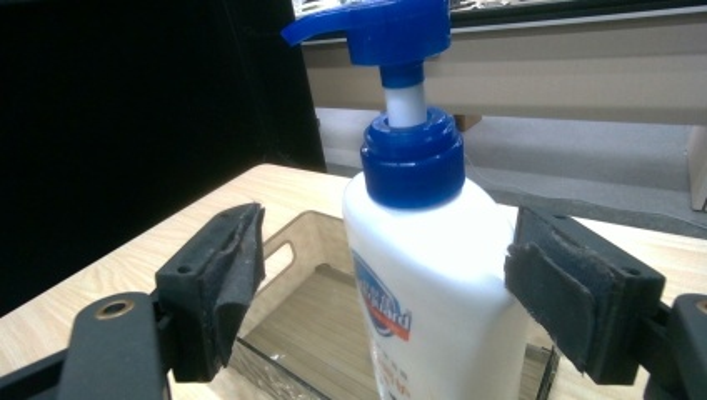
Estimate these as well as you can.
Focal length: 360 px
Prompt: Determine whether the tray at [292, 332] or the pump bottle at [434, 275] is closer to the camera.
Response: The pump bottle is closest.

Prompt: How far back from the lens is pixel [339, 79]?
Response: 182.9 cm, roughly.

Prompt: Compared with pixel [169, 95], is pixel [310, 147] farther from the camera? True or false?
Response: true

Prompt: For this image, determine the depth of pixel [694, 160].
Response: Depth: 139.8 cm.

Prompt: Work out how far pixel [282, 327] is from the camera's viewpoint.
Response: 36.0 cm from the camera.

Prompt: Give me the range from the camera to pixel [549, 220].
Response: 8.5 cm or so.

